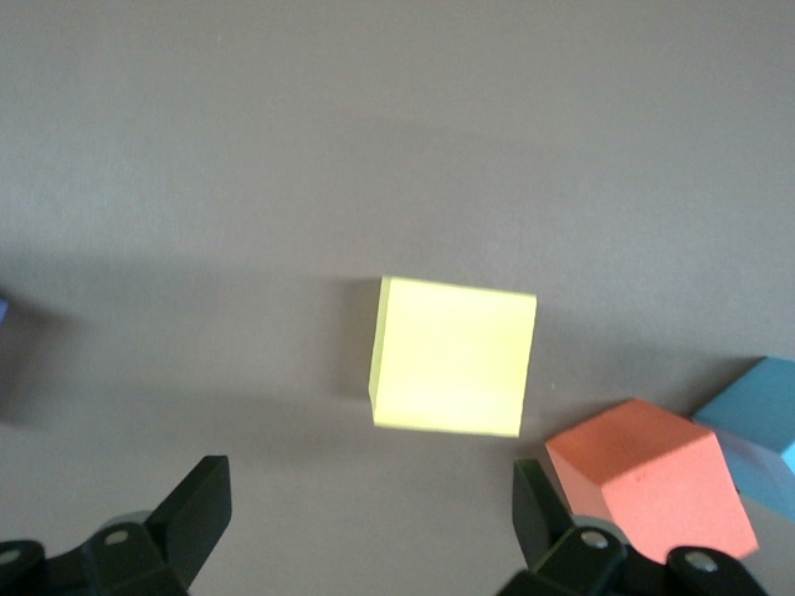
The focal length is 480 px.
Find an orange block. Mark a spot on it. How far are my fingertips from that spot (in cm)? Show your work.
Where the fingertips would meet: pixel (371, 485), depth: about 16.4 cm
Orange block: pixel (652, 477), depth: about 21.1 cm
Forward = object depth - fingertip depth = 21.1 - 16.4 = 4.7 cm
Right of the fingertips: about 12.1 cm
Down from the fingertips: about 1.5 cm
Distance = sqrt(forward^2 + right^2 + down^2) = sqrt(4.7^2 + 12.1^2 + 1.5^2) = 13.1 cm
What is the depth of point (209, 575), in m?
0.251
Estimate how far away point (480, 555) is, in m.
0.266
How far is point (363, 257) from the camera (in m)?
0.250
